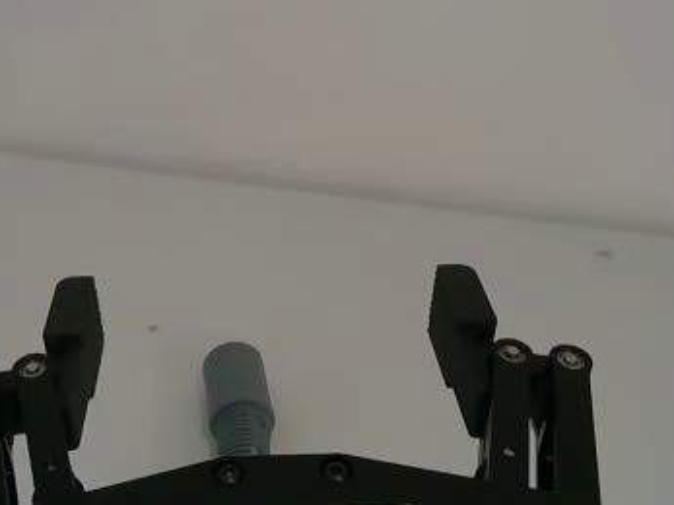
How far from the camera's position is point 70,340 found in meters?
0.149

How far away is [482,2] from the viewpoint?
43.2 centimetres

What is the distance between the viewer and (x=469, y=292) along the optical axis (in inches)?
6.62

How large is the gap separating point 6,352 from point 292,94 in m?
0.229

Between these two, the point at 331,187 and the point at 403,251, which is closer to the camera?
the point at 403,251

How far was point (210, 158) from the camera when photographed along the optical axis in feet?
1.635

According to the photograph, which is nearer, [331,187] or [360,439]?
[360,439]

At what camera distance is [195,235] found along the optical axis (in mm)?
442

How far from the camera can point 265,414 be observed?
30.6cm

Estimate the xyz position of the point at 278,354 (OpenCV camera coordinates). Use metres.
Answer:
(-0.029, 0.049, 0.373)

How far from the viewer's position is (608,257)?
1.564 feet

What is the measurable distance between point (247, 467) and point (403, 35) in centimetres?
36.6

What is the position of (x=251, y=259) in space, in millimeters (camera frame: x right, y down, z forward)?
(-49, 4, 430)

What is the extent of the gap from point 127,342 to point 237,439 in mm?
98

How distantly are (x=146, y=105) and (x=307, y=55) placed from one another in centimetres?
11.0

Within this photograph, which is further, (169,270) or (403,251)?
(403,251)

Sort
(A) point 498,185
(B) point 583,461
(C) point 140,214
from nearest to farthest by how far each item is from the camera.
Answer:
(B) point 583,461, (C) point 140,214, (A) point 498,185

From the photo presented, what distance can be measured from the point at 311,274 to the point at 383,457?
123 millimetres

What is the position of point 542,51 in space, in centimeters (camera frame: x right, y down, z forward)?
(11.6, -11.5, 44.8)

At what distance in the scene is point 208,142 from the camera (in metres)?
0.491

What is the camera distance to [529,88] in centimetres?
46.2

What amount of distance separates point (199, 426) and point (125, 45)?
0.247 m

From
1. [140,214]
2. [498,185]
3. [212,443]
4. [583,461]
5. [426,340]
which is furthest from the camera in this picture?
[498,185]
